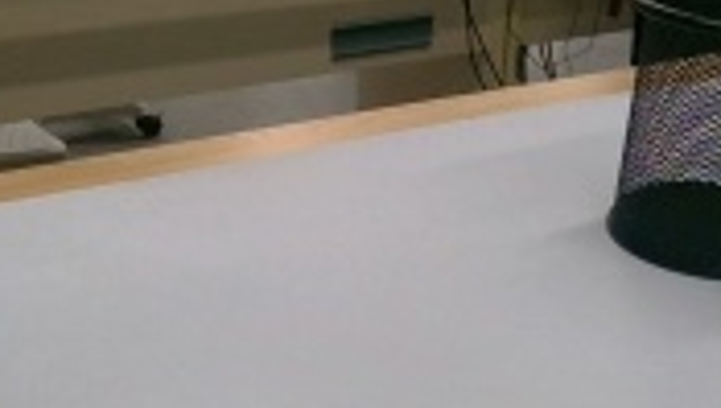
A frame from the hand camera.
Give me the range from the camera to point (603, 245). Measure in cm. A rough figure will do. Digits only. 38
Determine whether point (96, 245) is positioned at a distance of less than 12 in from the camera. No.
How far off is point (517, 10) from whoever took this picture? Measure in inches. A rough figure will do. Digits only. 71
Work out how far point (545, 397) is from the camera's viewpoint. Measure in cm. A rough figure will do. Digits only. 28
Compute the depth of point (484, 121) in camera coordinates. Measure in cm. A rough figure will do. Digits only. 53
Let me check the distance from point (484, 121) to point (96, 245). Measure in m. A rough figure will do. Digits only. 0.24
